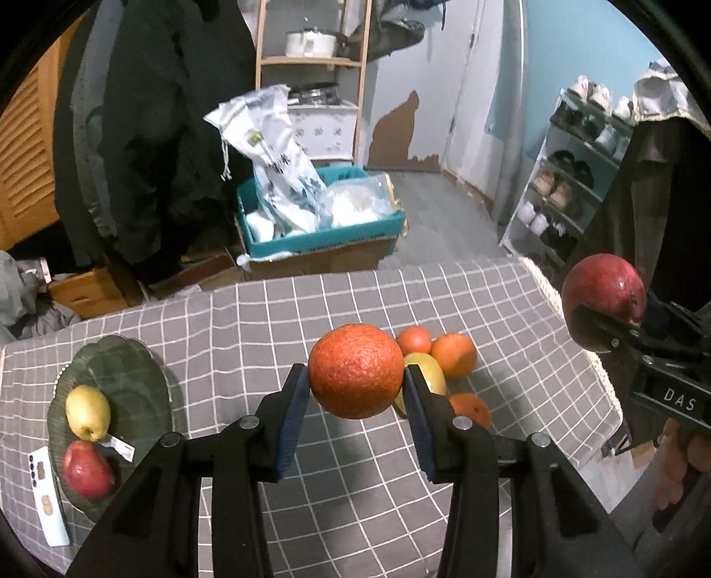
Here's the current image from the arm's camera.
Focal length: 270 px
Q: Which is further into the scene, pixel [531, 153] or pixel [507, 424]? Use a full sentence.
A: When pixel [531, 153] and pixel [507, 424] are compared by camera distance, the farther is pixel [531, 153].
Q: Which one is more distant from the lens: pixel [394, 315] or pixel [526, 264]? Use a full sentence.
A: Of pixel [394, 315] and pixel [526, 264], the more distant from the viewpoint is pixel [526, 264].
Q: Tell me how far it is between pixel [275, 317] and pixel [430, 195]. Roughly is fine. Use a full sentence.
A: The distance separating pixel [275, 317] and pixel [430, 195] is roughly 1.45 m.
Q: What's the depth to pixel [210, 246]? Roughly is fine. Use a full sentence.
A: Pixel [210, 246] has a depth from the camera of 0.80 m.
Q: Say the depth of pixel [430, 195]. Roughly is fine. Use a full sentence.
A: The depth at pixel [430, 195] is 1.51 m.
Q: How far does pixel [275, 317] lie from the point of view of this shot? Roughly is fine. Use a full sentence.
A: The distance between the lens and pixel [275, 317] is 0.35 m.
